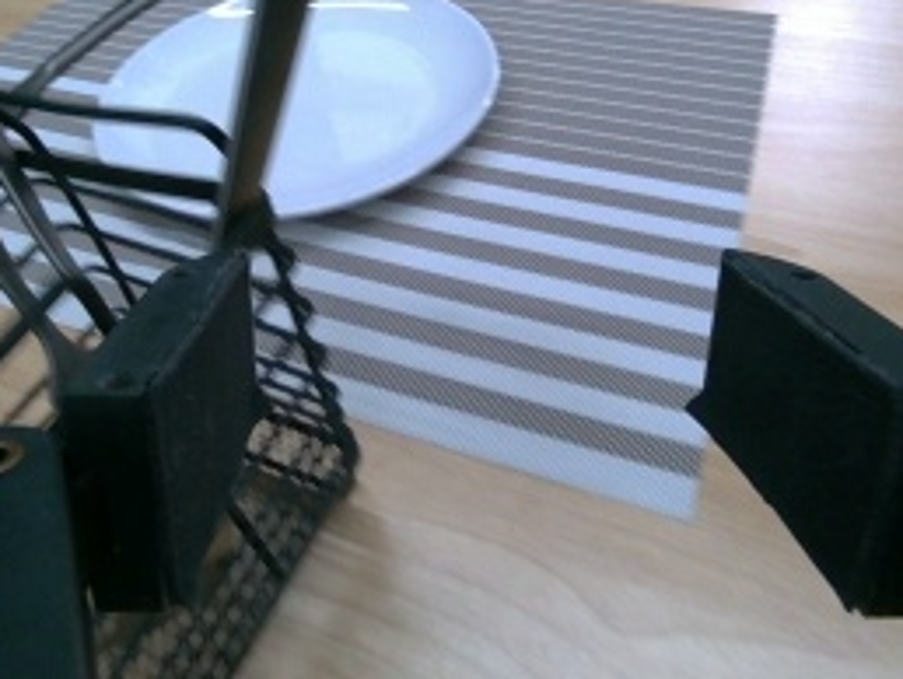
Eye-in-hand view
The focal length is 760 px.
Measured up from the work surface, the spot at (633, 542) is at 0 cm.
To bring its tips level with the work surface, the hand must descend 14 cm.
